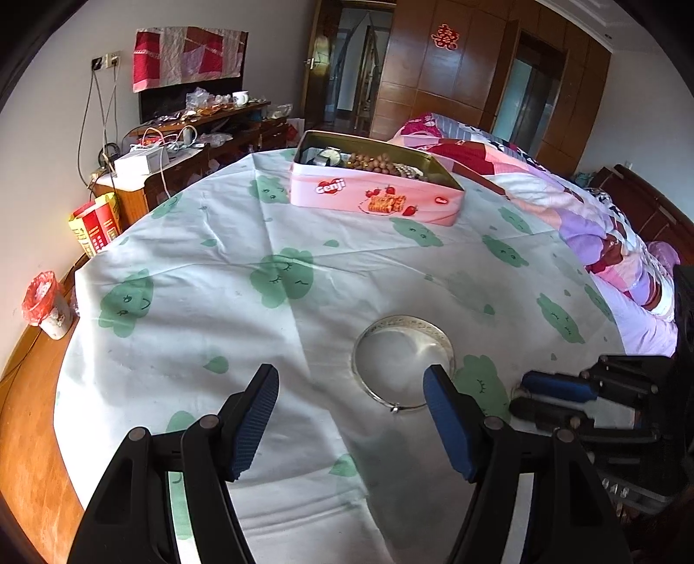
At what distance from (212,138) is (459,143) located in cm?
115.8

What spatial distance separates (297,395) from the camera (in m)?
0.126

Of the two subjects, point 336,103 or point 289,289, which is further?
point 336,103

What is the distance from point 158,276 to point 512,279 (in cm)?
31.6

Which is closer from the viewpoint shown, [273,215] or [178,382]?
[178,382]

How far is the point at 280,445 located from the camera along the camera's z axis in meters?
0.105

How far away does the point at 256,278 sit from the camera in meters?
0.178

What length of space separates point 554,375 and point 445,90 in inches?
122.94

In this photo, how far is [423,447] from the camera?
0.118m

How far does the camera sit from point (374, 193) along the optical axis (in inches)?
10.21

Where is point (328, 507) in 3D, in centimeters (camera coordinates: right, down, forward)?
(-0.9, 8.9, 8.8)

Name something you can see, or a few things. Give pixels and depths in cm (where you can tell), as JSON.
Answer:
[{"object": "pink quilt", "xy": [586, 209]}, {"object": "cluttered sideboard", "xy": [181, 146], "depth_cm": 87.8}, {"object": "red bag", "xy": [45, 299]}, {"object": "silver bangle", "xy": [405, 362]}, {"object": "pink tin", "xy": [374, 193], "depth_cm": 25.9}]

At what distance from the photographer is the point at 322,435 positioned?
0.373ft

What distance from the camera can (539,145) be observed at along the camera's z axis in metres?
2.031

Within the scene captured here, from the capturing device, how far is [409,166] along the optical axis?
0.377 m

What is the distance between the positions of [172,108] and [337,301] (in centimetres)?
155.6

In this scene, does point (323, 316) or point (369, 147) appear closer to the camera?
point (323, 316)

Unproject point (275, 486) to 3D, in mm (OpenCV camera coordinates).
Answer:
(-32, 80, 91)
